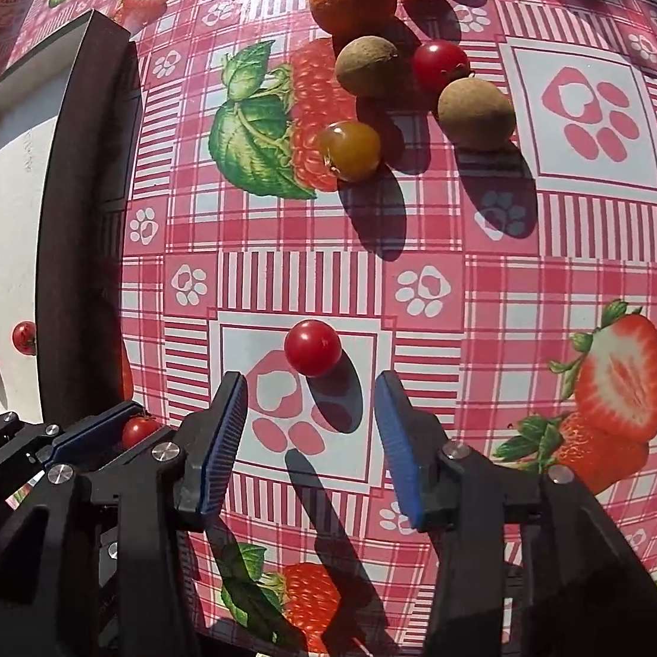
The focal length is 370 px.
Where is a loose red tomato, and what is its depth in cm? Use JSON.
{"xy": [311, 348], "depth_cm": 12.3}
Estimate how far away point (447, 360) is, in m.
0.123
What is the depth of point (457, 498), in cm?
6.3
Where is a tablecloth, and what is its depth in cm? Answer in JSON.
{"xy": [437, 240], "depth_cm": 12.5}
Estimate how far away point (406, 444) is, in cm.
8.2
